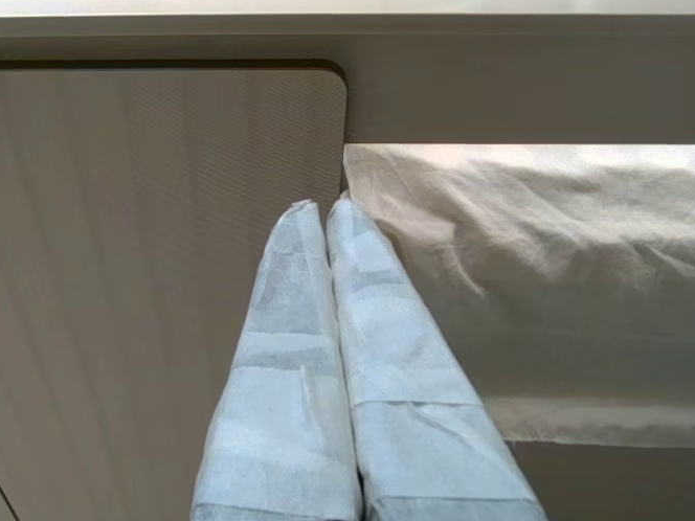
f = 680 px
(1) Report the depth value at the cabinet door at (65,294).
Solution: Close to 60.3cm.
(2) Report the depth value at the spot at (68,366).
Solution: Close to 67.6cm.
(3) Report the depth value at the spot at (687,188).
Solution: Close to 85.2cm.
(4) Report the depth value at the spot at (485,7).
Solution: Close to 47.4cm.
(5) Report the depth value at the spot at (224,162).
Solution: Close to 51.9cm.
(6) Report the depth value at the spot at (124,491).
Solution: Close to 86.2cm.
